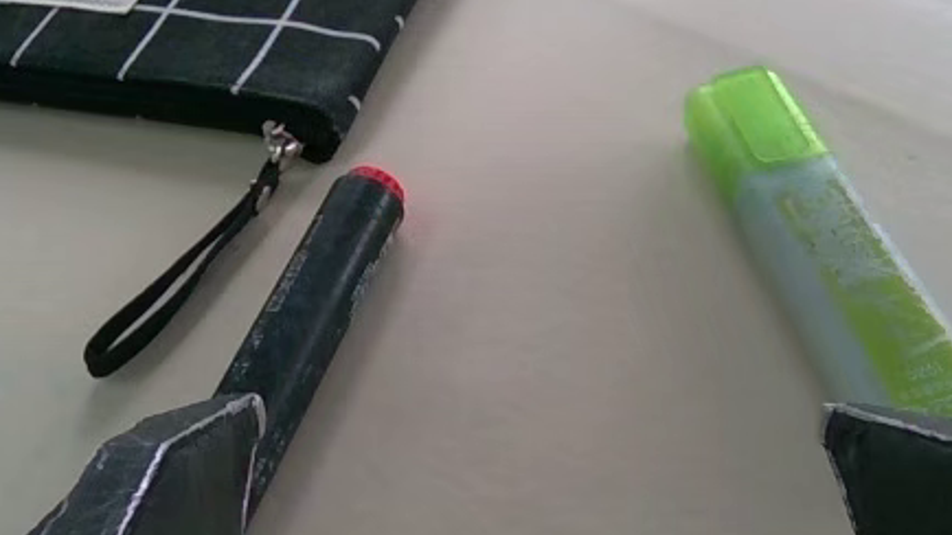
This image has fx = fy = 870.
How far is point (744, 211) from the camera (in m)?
0.18
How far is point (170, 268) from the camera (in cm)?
19.2
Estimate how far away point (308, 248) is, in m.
0.18
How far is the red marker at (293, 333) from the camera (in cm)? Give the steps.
True size ≈ 1.6 cm
Opposite edges: (259, 316), (334, 353)
Size in the image = √((334 − 259)² + (353 − 316)²) = 84 px
Distance = focal length × true size ÷ size in the image = 870 × 1.6 ÷ 84 = 16.6 cm
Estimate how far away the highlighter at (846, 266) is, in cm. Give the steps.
True size ≈ 2.2 cm
Opposite edges: (785, 309), (886, 239)
Size in the image = √((886 − 785)² + (309 − 239)²) = 123 px
Distance = focal length × true size ÷ size in the image = 870 × 2.2 ÷ 123 = 15.6 cm
